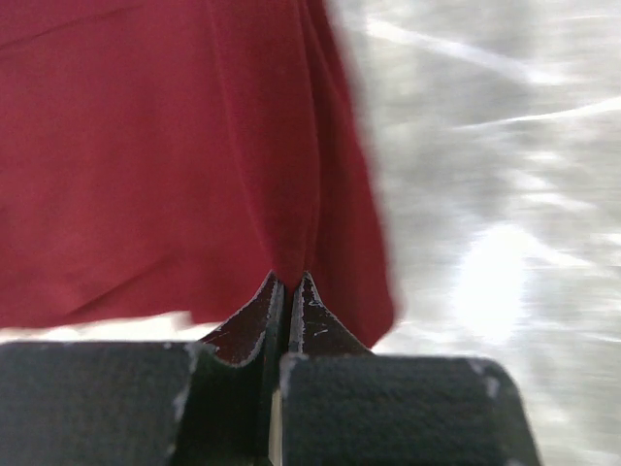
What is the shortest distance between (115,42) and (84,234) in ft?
0.40

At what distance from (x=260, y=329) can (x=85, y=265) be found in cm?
21.0

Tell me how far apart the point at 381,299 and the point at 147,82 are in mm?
192

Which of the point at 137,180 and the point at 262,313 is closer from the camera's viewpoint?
the point at 262,313

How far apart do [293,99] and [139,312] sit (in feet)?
0.55

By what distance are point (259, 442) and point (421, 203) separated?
17.0cm

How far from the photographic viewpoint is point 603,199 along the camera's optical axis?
7.65 inches

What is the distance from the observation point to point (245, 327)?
90mm

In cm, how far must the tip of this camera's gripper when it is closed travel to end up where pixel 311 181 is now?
5.7

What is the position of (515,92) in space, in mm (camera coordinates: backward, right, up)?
(-197, 108, 75)

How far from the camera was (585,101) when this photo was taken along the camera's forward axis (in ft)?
0.63

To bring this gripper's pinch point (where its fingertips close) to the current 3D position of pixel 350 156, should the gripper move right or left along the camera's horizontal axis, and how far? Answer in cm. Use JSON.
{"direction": "right", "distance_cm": 2.8}

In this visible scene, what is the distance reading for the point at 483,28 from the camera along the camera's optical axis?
197 mm

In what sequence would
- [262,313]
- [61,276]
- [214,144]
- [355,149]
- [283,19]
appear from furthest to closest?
[61,276] > [214,144] > [355,149] > [283,19] > [262,313]

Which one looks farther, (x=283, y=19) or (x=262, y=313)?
(x=283, y=19)

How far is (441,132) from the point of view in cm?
20.6

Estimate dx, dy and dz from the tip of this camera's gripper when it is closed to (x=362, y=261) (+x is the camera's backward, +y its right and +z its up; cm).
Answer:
(-5.8, 3.5, 0.3)

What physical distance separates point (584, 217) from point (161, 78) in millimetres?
252

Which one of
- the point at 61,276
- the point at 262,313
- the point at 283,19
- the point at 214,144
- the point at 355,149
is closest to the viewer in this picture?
the point at 262,313

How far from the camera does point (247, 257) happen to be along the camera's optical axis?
228 mm

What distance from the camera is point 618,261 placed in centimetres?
19.6

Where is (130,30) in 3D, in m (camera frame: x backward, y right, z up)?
(-0.231, -0.110, 0.126)

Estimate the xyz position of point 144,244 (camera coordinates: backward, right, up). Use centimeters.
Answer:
(-24.0, -10.5, -0.5)

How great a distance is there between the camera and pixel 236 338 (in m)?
0.08

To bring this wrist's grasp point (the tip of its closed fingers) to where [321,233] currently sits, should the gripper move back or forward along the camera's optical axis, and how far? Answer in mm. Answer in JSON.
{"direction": "forward", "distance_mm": 47}

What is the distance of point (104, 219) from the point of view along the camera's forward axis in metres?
0.24

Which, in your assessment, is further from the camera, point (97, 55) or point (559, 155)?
point (97, 55)
